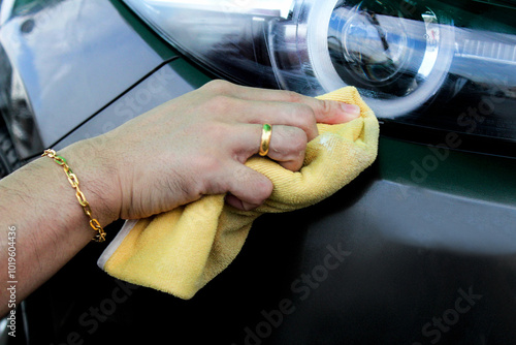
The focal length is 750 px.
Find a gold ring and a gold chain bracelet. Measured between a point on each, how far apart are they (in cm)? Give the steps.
Gold ring: pixel (265, 138), depth ≈ 48.5 cm
Gold chain bracelet: pixel (77, 194), depth ≈ 48.8 cm
Gap in the image plane ≈ 12.7 cm
Depth gap = 48.8 − 48.5 = 0.3 cm
Distance = √(gap in the image plane² + depth gap²) = √(12.7² + 0.3²) = 12.7 cm
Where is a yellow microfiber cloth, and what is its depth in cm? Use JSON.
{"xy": [226, 227], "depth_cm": 49.8}
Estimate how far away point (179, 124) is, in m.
0.495
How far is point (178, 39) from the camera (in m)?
0.575
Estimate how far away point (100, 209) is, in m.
0.496
